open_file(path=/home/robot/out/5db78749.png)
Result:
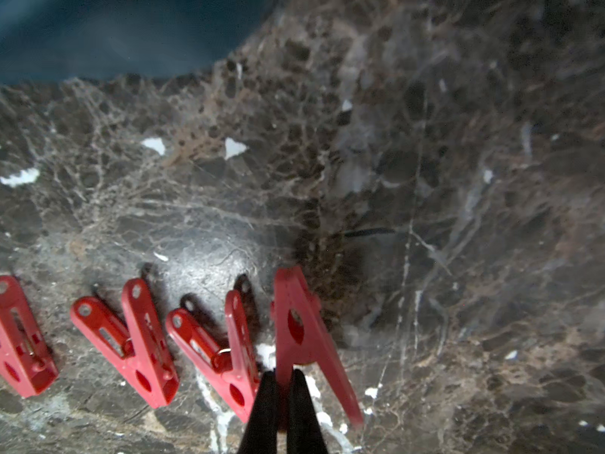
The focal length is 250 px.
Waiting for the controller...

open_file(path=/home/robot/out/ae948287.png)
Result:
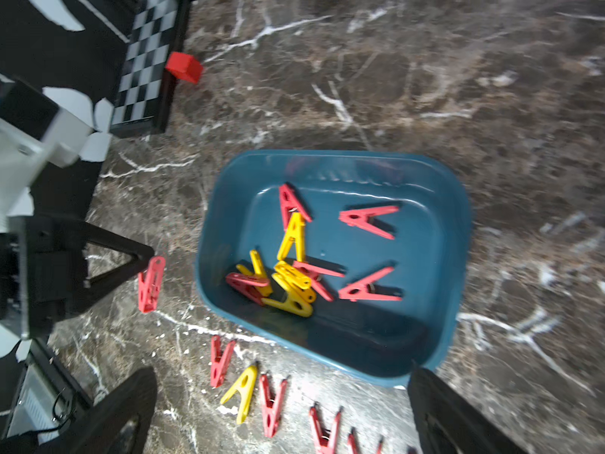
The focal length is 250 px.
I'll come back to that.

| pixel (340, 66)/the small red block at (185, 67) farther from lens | the small red block at (185, 67) |
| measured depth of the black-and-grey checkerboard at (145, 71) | 45.5 cm |
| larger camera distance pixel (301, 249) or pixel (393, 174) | pixel (301, 249) |
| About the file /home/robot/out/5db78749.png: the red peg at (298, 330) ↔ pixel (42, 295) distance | 11.9 cm |
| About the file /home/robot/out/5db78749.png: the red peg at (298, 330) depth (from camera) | 8.4 cm |
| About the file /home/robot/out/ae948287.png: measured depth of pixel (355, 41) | 32.3 cm |
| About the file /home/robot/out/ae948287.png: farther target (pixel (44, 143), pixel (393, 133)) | pixel (393, 133) |
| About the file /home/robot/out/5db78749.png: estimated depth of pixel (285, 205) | 9.2 cm |
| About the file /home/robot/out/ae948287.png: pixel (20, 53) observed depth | 42.9 cm |
